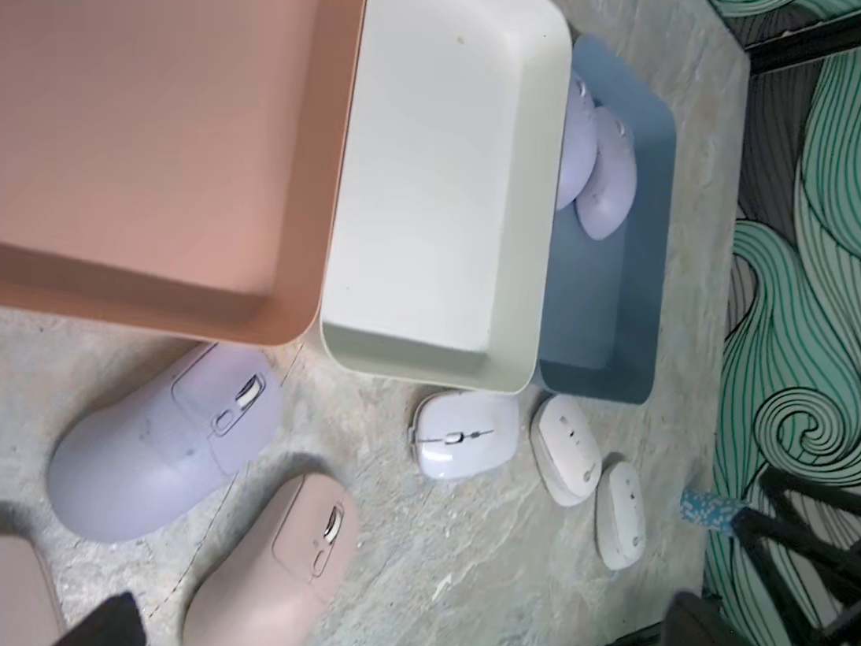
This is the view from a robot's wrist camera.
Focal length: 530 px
[request] In this image, should the gripper shift left or right to widen the gap between itself and the pastel pink oval wireless mouse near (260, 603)? Answer in JSON.
[reply] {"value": "right"}
[request] After a forward step of 20 centimetres, would the gripper's fingertips sit short of the pastel pink oval wireless mouse? Answer in JSON.
[reply] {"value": false}
